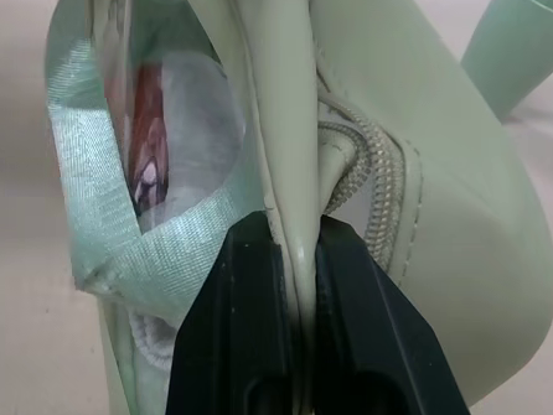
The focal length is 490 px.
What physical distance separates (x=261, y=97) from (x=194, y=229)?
0.034 metres

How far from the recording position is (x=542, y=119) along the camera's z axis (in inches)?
17.22

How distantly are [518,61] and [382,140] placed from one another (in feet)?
1.091

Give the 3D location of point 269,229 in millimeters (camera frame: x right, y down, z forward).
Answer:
(-1, 4, 79)

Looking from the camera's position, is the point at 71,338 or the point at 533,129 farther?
the point at 533,129

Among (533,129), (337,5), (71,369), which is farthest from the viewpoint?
(533,129)

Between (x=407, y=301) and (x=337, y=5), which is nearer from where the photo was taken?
(x=407, y=301)

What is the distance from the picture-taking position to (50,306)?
0.670 feet

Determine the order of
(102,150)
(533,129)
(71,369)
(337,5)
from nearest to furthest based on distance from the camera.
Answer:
(337,5) → (102,150) → (71,369) → (533,129)

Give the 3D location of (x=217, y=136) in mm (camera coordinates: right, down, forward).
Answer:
(-20, -24, 164)

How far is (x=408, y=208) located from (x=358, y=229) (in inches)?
0.40

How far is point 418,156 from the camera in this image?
0.098 m

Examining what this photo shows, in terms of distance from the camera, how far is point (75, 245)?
5.20 inches

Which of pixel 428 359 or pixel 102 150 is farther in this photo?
pixel 102 150

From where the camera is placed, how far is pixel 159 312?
0.120m

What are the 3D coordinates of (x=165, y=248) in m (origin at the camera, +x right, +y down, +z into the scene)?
(-0.025, 0.009, 0.110)

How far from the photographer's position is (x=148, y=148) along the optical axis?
0.563 ft

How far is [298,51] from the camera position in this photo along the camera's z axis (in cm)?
9.5

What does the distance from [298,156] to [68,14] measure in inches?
5.47

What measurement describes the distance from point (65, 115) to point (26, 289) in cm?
8.8

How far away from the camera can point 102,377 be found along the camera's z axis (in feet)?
0.637

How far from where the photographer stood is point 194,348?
6.5cm

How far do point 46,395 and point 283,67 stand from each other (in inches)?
6.32
